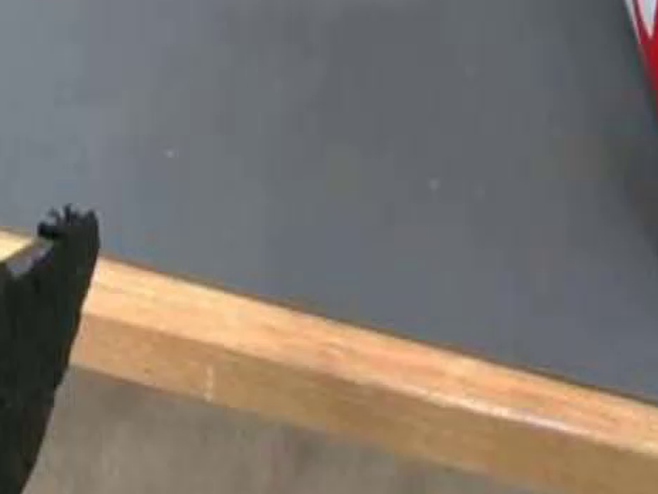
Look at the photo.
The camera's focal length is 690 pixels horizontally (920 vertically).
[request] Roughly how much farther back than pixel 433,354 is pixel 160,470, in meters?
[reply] About 0.856 metres further away.
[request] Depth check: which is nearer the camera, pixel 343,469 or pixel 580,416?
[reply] Pixel 580,416 is closer.
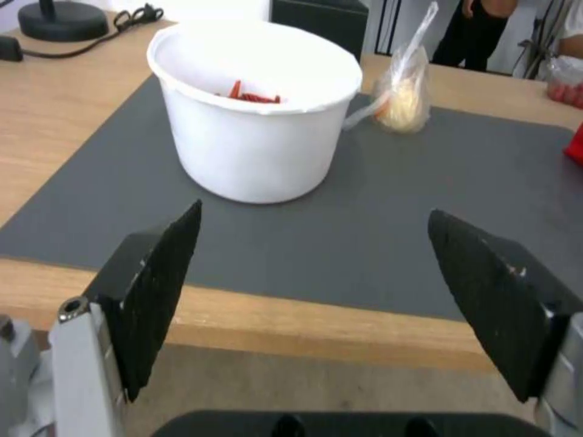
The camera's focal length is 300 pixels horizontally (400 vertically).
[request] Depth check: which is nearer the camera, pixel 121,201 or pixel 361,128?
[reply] Pixel 121,201 is closer.
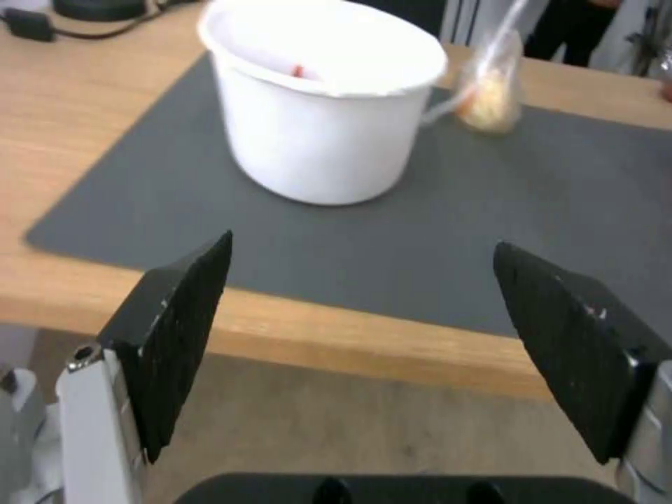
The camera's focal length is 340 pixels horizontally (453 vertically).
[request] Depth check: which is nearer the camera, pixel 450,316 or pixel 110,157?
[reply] Pixel 450,316 is closer.
